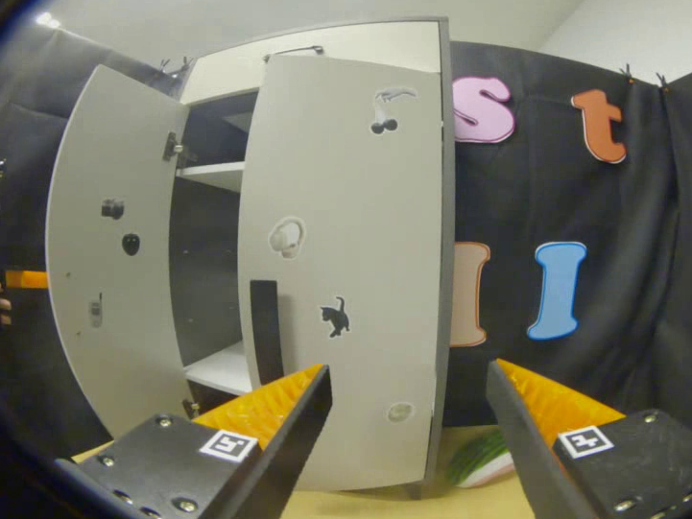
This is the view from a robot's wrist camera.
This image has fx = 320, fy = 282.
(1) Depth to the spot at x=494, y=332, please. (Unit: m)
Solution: ~0.723 metres.
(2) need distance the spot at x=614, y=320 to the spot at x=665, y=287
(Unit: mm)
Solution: ~227 millimetres.
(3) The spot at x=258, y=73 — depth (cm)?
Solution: ~43.8 centimetres.
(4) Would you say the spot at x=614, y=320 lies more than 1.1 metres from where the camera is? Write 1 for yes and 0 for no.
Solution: 0
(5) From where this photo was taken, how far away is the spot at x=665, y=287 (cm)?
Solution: ~54.7 centimetres.
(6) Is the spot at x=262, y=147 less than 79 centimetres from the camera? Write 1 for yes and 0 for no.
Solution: 1
